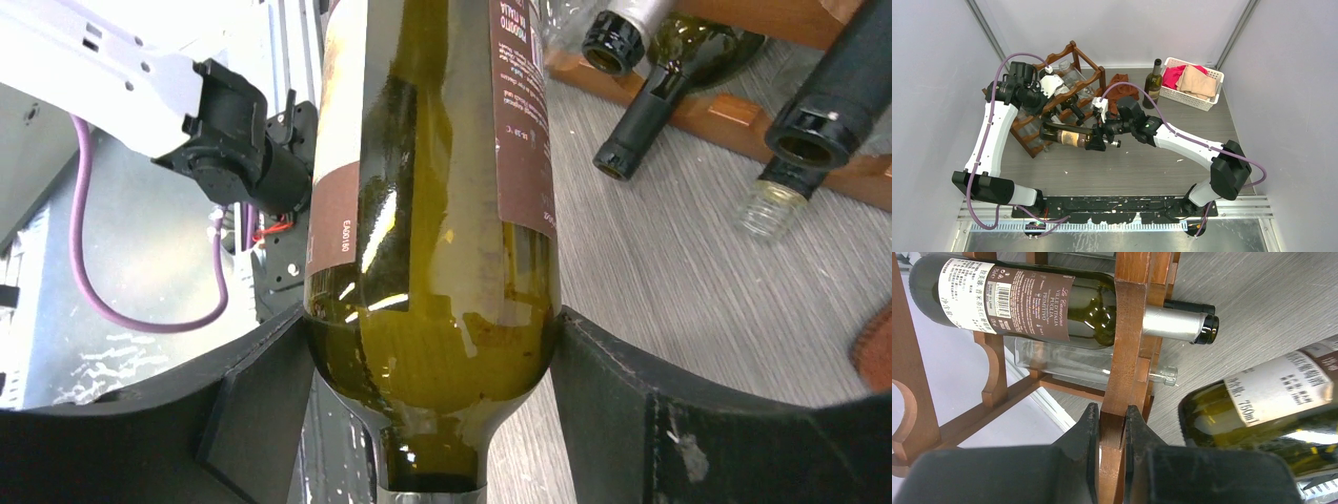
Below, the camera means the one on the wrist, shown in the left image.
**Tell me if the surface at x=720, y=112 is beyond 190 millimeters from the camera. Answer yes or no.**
Yes

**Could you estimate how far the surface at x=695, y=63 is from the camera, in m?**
0.282

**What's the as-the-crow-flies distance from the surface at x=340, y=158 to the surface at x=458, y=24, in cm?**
4.7

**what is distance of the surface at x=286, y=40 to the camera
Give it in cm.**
53.7

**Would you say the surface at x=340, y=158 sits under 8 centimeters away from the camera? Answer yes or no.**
No

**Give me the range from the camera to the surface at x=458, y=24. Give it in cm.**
11.9

